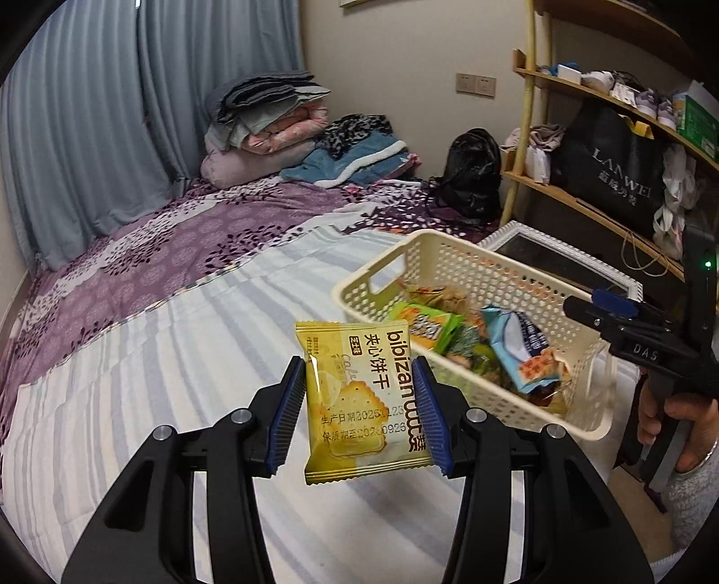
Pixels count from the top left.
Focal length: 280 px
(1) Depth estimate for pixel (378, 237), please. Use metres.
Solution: 0.61 m
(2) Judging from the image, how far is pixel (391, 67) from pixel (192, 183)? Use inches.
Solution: 46 in
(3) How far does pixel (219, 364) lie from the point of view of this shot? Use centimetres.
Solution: 34 cm
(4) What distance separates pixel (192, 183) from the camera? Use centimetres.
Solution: 122 cm
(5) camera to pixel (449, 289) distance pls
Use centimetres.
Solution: 33 cm
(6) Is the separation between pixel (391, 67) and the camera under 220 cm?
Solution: Yes
